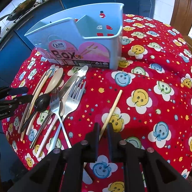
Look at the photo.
**Looking at this photo, is the knife at pixel 78,75 or the spot at pixel 44,76 farther from where the picture was taken?
1. the knife at pixel 78,75 2. the spot at pixel 44,76**
2

**Camera-to-red cloth at pixel 153,73 range?
1. 285 mm 2. 146 mm**
2

**Estimate the distance from the camera to the light blue utensil box at pixel 72,32.
1. 96 mm 2. 199 mm 3. 46 mm**
1

**Find the depth of the spot at pixel 132,66.
1. 1196 mm 2. 326 mm 3. 170 mm 4. 625 mm**
3

**Please report the distance between the lens and the beige spoon at pixel 55,80.
1. 879 mm 2. 290 mm 3. 505 mm 4. 166 mm**
4

**Depth reading at the black spoon at pixel 42,101?
1. 81 mm 2. 530 mm 3. 152 mm 4. 283 mm**
3

**camera to the lone bamboo chopstick at pixel 114,106 distance pls
1. 60 mm 2. 129 mm 3. 275 mm 4. 28 mm**
2

